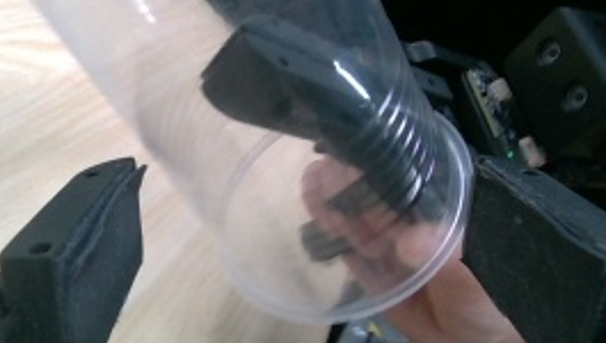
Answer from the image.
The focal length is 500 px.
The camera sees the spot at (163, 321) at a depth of 23.8 cm.
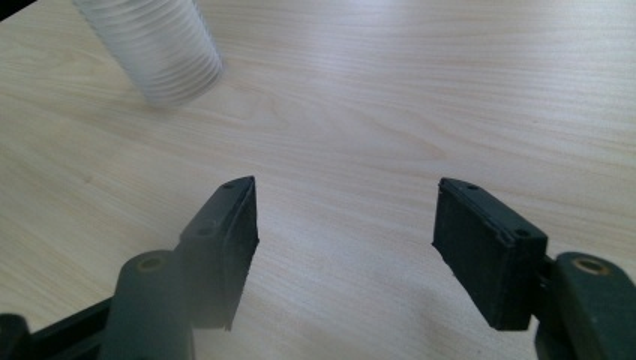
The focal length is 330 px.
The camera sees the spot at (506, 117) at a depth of 17.9 cm.
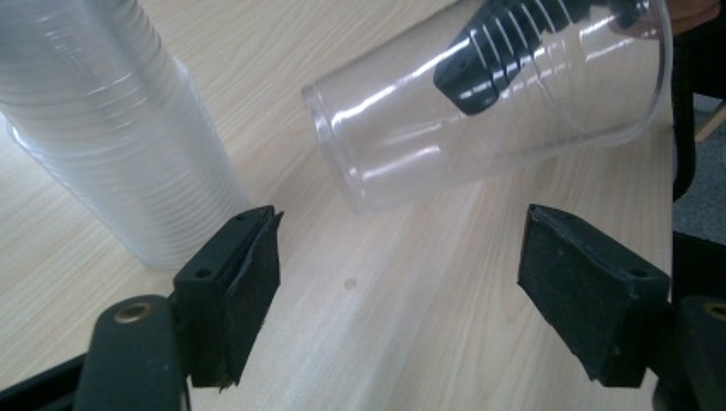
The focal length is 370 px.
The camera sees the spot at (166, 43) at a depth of 37.2 cm.
